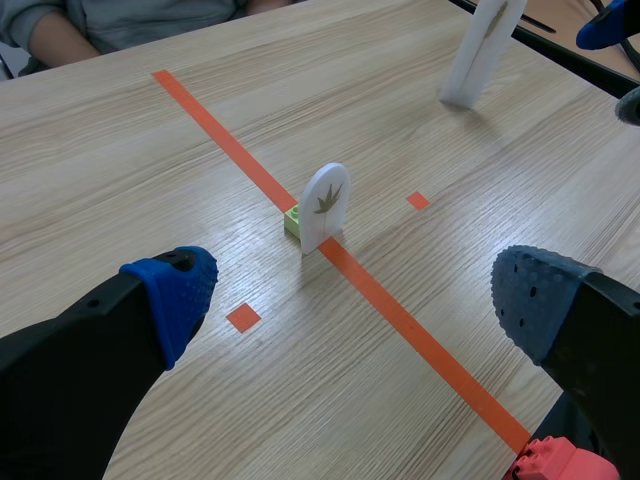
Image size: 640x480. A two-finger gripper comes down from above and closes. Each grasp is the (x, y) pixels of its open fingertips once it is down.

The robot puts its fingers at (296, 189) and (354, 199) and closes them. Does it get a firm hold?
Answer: Yes

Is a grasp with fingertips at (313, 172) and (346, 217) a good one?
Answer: Yes

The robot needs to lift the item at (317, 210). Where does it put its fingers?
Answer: [[290, 216], [354, 180]]

